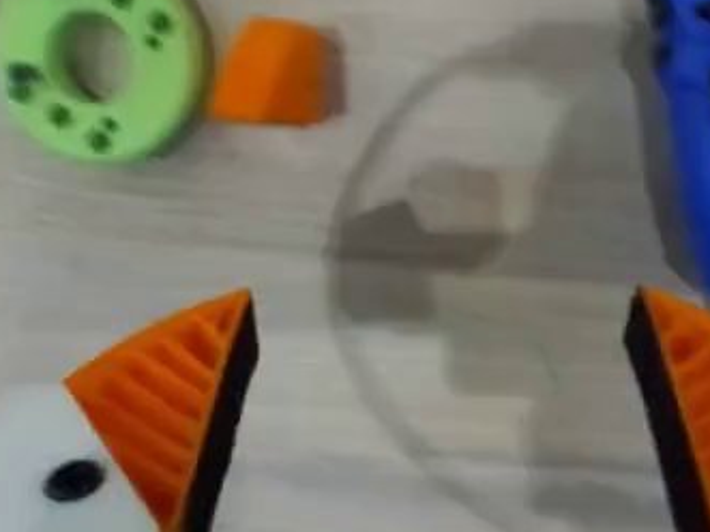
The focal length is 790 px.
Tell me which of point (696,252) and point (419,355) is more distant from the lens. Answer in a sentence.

Of point (696,252) and point (419,355), the more distant from the viewpoint is point (419,355).

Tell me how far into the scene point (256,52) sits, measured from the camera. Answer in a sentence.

Looking through the camera, point (256,52) is about 11.1 inches away.

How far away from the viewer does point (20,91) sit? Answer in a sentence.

Seen from the camera, point (20,91) lies at a depth of 13.8 inches.

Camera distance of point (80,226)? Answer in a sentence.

From where the picture was taken, point (80,226) is about 14.9 inches away.

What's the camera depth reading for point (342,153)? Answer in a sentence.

The camera sees point (342,153) at a depth of 13.9 inches.

